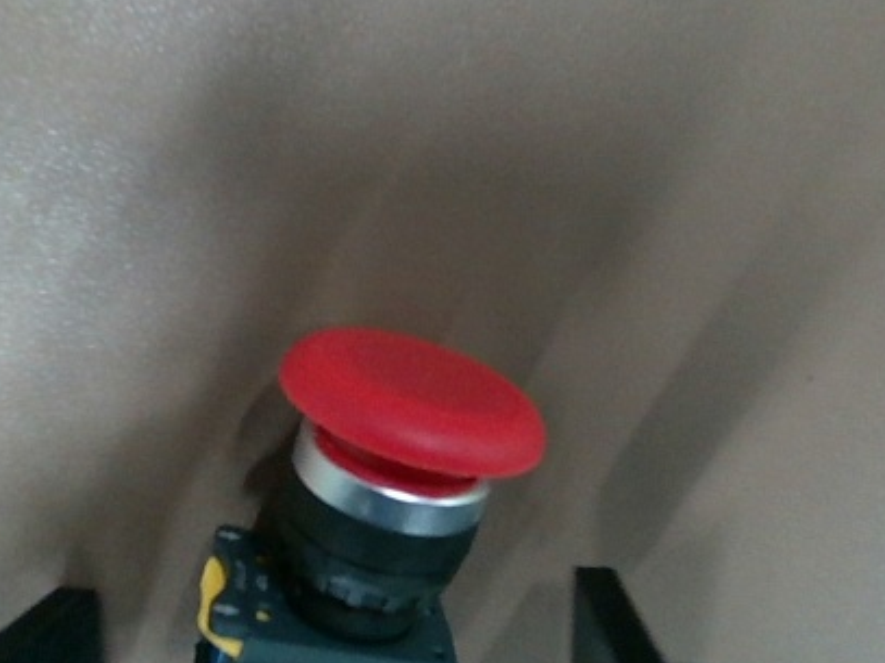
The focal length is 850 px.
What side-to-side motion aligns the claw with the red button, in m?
Right: 0.012 m.
